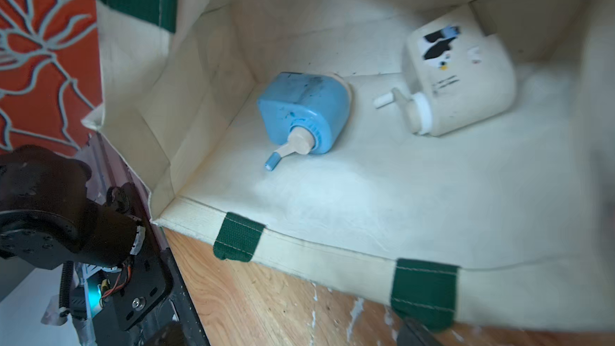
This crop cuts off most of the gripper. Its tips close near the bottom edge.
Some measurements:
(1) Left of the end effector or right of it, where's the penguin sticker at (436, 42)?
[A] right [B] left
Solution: [A]
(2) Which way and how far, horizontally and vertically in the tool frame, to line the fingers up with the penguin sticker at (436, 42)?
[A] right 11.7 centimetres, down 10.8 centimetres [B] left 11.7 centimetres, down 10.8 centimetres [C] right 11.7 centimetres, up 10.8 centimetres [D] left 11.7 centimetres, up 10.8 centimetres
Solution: [C]
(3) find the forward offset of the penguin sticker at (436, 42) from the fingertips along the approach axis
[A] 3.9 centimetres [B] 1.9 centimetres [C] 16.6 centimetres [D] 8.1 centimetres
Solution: [C]
